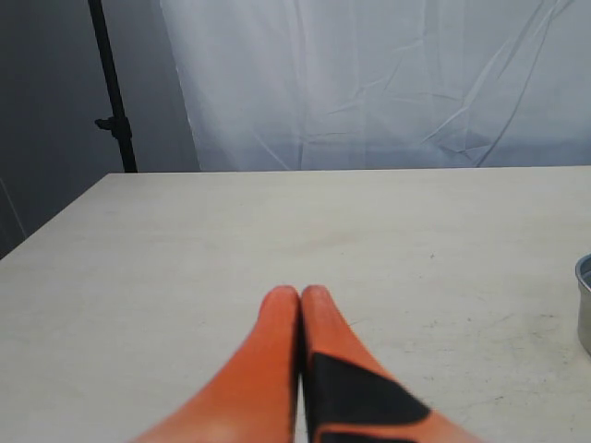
**depth of the spot at pixel x=150, y=76
Report lengths in m.**
About 0.750 m

**What's the spatial distance between the spot at pixel x=85, y=157 and the spot at pixel x=572, y=104, in m?**
About 1.073 m

**dist the spot at pixel x=516, y=264 to the spot at pixel x=546, y=75, in m?**
About 0.353 m

**For the spot at pixel x=85, y=157 and the spot at pixel x=166, y=51, whose distance to the camera is larger?**
The spot at pixel x=85, y=157

**Estimate depth: the spot at pixel x=516, y=264. Report lengths in m.**
About 0.463 m

**Which is farther away in this picture, the spot at pixel x=546, y=75 or the spot at pixel x=153, y=109?**
The spot at pixel x=153, y=109

**Give me the direct distance from the spot at pixel x=166, y=51 to the spot at pixel x=150, y=76. Report lengths in m.**
About 0.052 m

